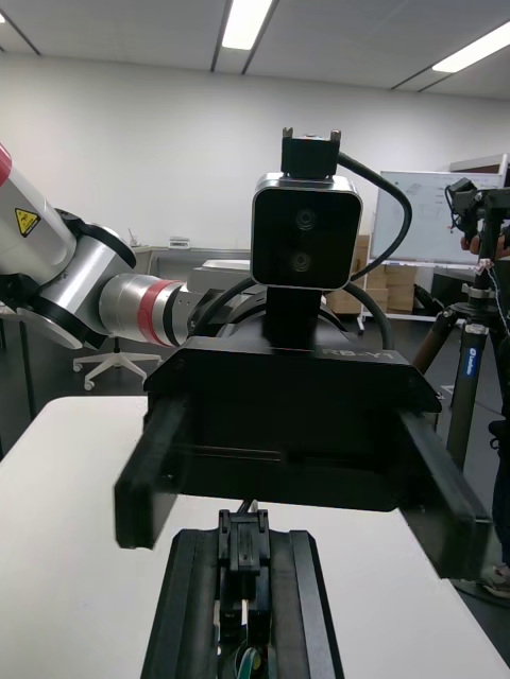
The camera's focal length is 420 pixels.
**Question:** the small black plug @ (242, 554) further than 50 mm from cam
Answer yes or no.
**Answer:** Yes.

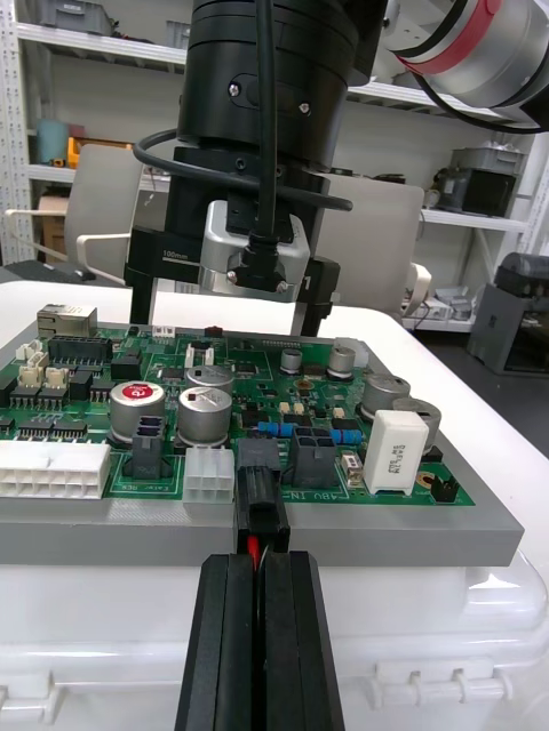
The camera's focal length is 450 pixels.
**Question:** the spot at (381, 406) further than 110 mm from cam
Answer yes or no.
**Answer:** Yes.

